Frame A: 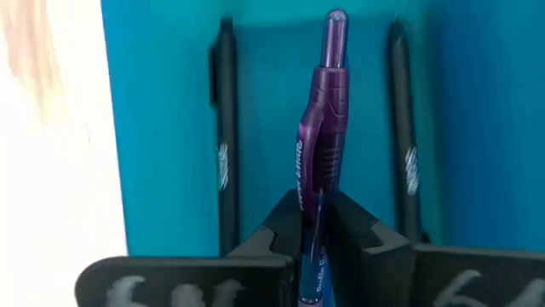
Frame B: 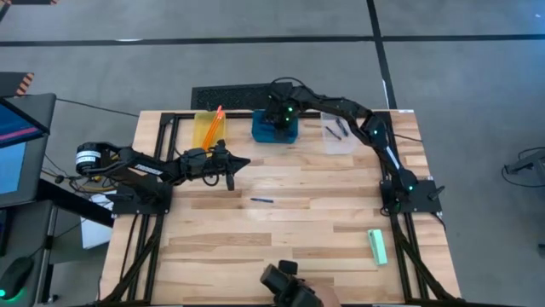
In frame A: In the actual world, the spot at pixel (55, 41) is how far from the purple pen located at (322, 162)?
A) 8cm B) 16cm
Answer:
B)
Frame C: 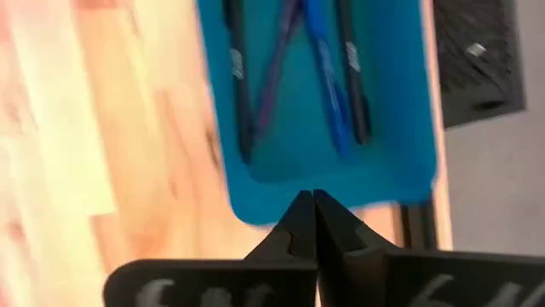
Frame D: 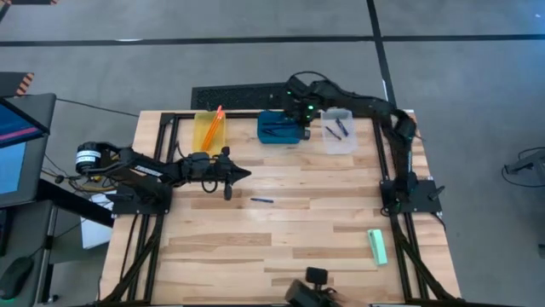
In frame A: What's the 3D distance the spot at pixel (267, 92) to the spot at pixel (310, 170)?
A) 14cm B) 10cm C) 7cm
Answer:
C)
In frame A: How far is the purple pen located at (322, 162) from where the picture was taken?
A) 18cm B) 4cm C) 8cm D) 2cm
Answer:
C)
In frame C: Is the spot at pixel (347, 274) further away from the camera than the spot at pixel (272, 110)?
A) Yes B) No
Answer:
B)
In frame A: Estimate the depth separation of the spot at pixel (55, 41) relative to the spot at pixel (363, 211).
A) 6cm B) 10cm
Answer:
A)
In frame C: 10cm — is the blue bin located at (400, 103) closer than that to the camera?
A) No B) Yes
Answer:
A)
